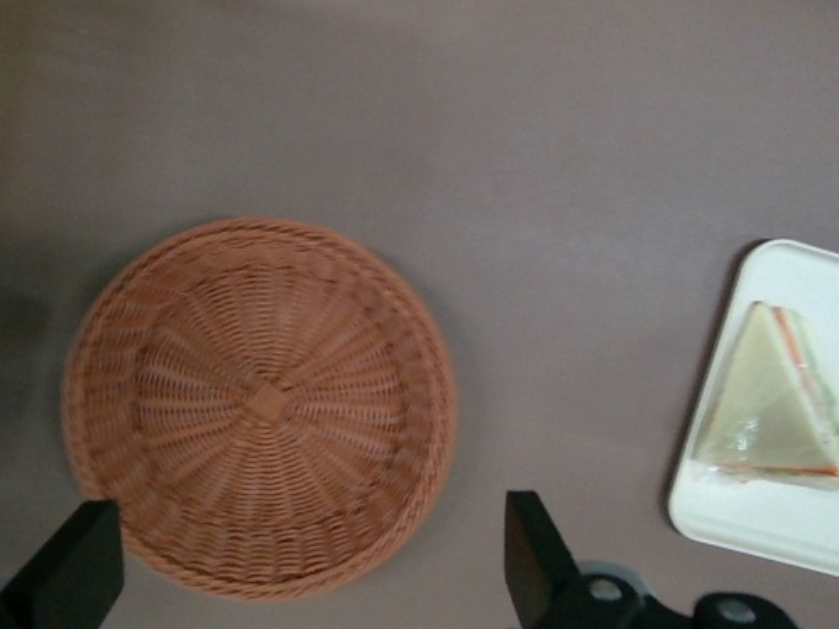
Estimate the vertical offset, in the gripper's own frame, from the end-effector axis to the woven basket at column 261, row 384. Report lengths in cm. The gripper should go 9.1 centimeters down.
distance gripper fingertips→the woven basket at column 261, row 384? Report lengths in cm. Looks like 38.4 centimeters.
